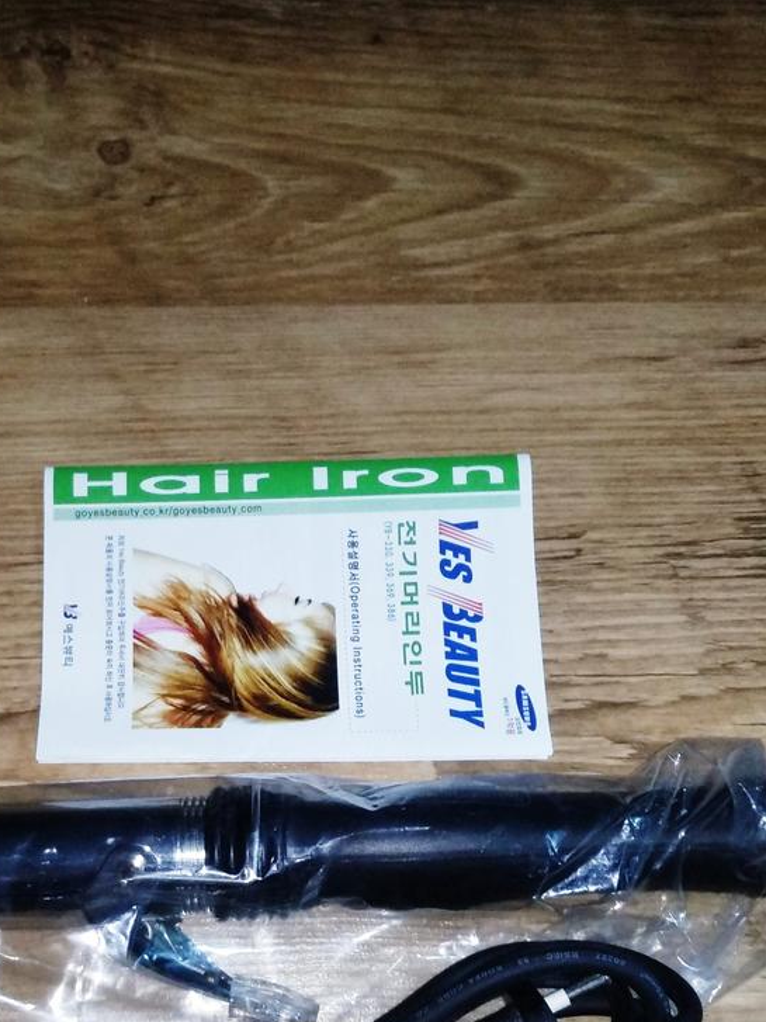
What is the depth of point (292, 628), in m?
0.369
